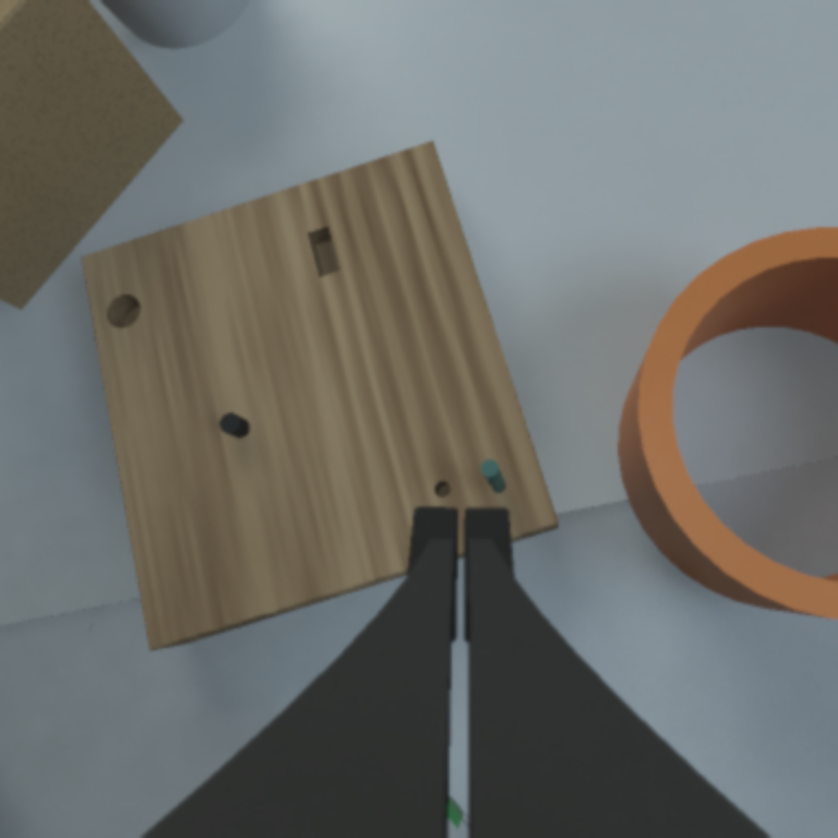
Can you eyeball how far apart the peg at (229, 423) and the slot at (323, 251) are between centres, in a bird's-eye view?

59 mm.

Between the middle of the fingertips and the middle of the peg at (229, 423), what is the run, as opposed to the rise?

78 mm.

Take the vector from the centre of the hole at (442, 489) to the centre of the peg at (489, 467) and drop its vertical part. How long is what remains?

16 mm.

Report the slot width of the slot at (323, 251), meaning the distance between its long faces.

7 mm.

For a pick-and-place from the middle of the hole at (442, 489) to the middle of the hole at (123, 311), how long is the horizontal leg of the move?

114 mm.

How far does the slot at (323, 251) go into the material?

8 mm.

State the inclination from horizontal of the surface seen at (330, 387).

0 deg.

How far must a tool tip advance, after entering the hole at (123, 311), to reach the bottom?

10 mm.

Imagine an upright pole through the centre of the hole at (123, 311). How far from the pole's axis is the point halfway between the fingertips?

132 mm.

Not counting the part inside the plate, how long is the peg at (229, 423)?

7 mm.

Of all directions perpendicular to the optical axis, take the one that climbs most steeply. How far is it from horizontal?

16 deg.

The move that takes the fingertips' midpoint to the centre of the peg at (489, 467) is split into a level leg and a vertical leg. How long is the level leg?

16 mm.

